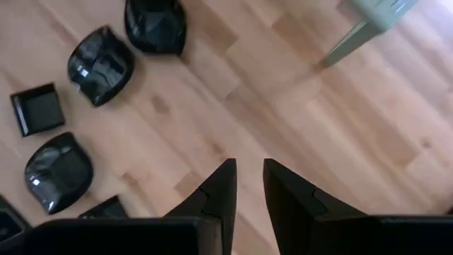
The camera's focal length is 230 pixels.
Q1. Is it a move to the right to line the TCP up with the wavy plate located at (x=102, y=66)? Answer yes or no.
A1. no

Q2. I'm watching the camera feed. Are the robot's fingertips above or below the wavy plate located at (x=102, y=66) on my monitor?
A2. below

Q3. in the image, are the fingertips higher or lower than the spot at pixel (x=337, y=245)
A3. higher

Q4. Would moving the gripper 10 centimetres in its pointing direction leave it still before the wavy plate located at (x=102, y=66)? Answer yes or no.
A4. yes

